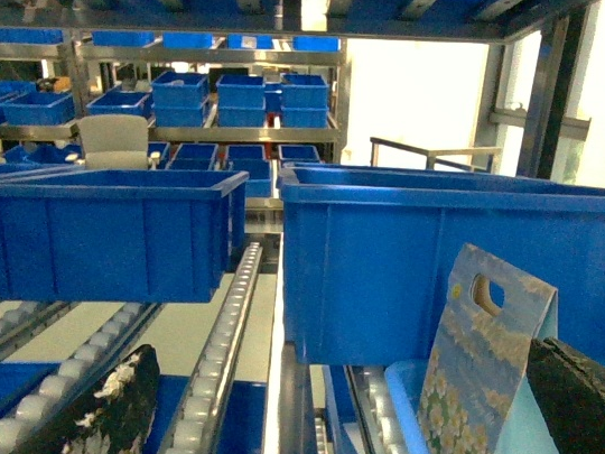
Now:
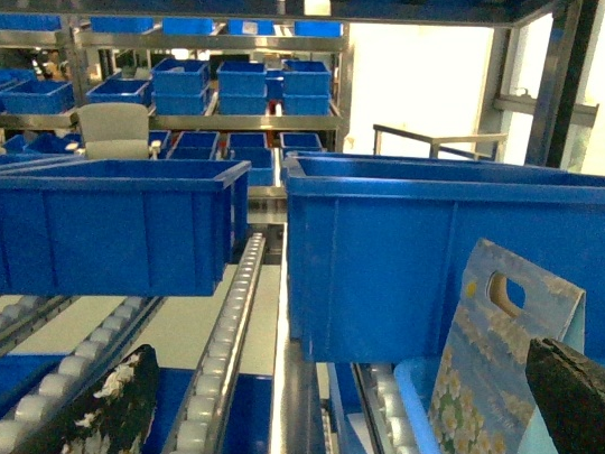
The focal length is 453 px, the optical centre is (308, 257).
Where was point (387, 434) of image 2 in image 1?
[377, 433]
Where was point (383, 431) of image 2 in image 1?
[374, 430]
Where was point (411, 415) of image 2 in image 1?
[400, 415]
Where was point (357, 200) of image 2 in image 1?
[349, 207]
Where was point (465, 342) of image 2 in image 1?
[451, 342]
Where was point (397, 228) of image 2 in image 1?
[387, 234]
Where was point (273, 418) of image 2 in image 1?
[268, 419]
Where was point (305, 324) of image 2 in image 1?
[299, 328]
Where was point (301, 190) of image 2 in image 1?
[296, 197]
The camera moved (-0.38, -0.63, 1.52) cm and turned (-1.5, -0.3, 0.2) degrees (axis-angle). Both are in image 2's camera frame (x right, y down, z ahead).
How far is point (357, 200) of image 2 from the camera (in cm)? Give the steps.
Match in image 1: (349, 207)
Lens distortion: small
Corrected for the turn = (349, 207) rotated by (1.5, 0.3, -0.2) degrees = (351, 195)
Shift in x = 351 - 357 = -6 px, too small to triangulate
Depth ≈ 37.0 cm
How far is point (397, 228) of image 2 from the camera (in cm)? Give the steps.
Match in image 1: (387, 234)
Lens distortion: small
Corrected for the turn = (387, 234) rotated by (1.5, 0.3, -0.2) degrees = (389, 222)
Shift in x = 389 - 397 = -8 px, too small to triangulate
Depth ≈ 37.9 cm
